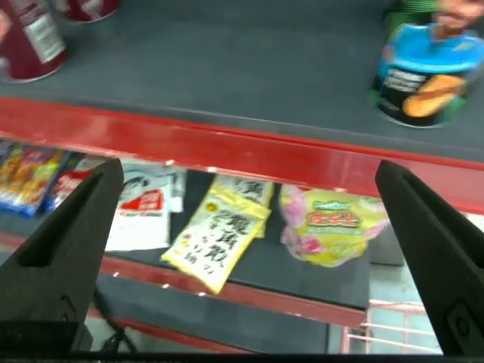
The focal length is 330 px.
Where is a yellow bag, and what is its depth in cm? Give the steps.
Position in the image: (205, 252)
Endpoints: (190, 274), (241, 197)
Size in the image = √((241 − 190)² + (274 − 197)²) = 92 px
Real size ≈ 18.8 cm
Distance = focal length × real size / size in the image = 330 × 18.8 / 92 = 67.4 cm
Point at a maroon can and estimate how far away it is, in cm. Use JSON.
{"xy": [12, 25], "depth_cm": 27.0}
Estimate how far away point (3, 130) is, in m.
0.30
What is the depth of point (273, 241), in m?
0.68
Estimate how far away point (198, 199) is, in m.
0.72
